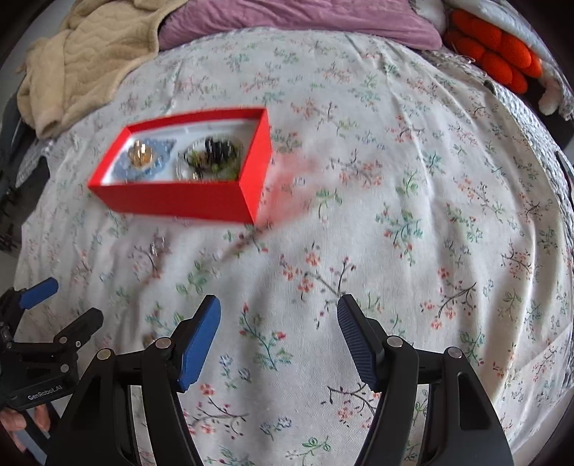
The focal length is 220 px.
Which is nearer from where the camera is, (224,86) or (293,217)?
(293,217)

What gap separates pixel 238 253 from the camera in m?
0.174

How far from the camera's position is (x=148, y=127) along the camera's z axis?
19.4cm

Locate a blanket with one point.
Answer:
(83,68)

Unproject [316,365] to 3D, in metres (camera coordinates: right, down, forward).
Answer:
(0.024, 0.086, 0.135)

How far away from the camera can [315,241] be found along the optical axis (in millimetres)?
168

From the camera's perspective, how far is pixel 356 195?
0.599 ft

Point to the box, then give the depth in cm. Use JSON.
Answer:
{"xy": [187, 195], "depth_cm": 15.7}

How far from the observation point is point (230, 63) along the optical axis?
27.3 cm

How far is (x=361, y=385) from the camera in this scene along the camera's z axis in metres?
0.125

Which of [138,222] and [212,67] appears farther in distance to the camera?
[212,67]

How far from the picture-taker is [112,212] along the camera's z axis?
0.205m

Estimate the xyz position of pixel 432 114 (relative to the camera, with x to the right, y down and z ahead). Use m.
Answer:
(0.212, -0.179, 0.216)

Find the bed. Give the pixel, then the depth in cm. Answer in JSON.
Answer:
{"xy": [395, 215], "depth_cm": 17.4}

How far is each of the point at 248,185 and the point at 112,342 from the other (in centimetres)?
19.5

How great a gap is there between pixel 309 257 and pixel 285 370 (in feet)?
0.280

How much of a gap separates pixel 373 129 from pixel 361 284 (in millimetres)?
180

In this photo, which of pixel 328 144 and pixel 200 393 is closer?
pixel 200 393

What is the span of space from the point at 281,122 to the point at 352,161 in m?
0.098

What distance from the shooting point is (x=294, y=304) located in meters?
0.155
